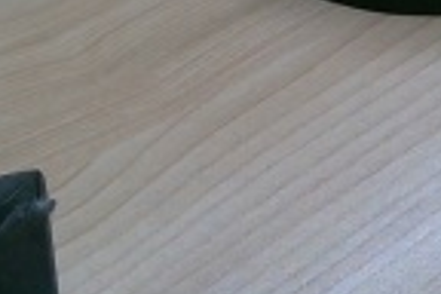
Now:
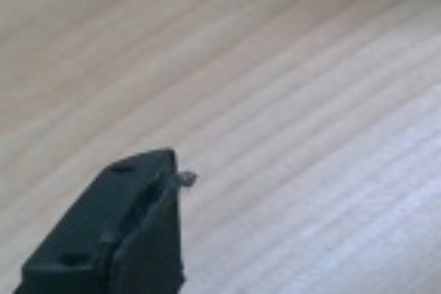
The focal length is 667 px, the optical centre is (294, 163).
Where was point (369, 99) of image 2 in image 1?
[431, 111]
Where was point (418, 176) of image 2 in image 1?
out of view
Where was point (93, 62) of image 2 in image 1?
[191, 85]
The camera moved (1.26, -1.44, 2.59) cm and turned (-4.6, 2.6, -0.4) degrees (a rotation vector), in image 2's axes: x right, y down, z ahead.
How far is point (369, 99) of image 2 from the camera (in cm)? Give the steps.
Match in image 1: (431, 111)
Lens distortion: small
With the camera's turn undone = (431, 111) rotated by (4.6, -2.6, 0.4) degrees = (401, 58)
Parallax in y = 58 - 99 = -41 px
Pixels from centre = 58 - 163 = -105 px
Depth = (focal length * move down - pixels from centre * move ahead) / parallax = (667 * (-1.44) - (-105) * 2.59) / (-41) = (-960.48 - (-271.95)) / (-41) = -688.53 / (-41) = 16.8 cm
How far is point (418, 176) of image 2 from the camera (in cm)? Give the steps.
Match in image 1: out of view, so can't triangulate
Depth: about 15.2 cm
